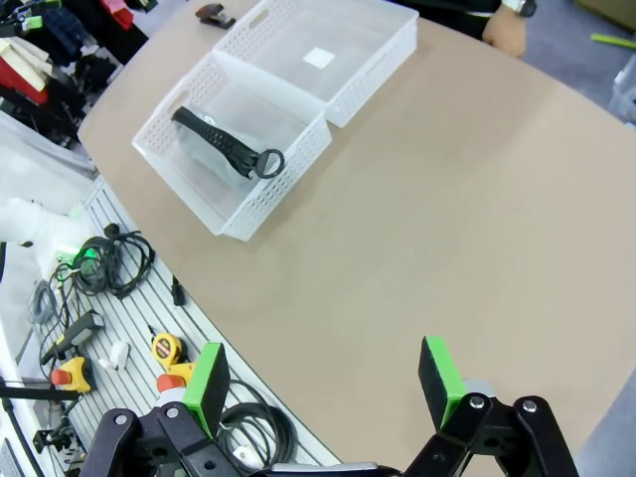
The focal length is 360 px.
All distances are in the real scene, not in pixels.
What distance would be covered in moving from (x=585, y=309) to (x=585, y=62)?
5.527ft

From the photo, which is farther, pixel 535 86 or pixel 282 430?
pixel 282 430

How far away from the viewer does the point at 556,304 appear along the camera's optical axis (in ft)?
1.16

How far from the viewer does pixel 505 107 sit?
0.43 meters

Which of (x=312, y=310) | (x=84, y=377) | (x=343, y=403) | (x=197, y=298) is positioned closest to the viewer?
(x=343, y=403)

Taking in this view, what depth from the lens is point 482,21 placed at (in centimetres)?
52.8

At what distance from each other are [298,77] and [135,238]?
504 millimetres

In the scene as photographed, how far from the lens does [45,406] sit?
26.68 inches

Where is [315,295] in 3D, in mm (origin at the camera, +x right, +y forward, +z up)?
(-4, 454, -63)

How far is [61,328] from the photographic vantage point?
78.9cm

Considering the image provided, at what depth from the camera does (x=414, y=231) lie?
0.43m

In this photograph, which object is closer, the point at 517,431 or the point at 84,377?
the point at 517,431

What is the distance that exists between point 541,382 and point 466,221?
0.21 meters

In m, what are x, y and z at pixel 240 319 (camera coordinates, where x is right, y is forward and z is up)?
(-0.106, 0.478, -0.101)

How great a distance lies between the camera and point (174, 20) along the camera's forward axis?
2.556ft

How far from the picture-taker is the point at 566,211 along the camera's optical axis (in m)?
0.38

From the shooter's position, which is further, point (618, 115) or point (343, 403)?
point (618, 115)

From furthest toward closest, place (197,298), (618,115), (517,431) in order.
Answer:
1. (618,115)
2. (197,298)
3. (517,431)

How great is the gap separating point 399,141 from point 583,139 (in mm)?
267

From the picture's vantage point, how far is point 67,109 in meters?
2.00

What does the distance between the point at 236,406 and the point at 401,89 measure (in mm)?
580

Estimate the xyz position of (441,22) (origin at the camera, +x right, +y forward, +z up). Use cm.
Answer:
(23.5, 57.2, 42.6)

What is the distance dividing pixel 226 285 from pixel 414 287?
259mm
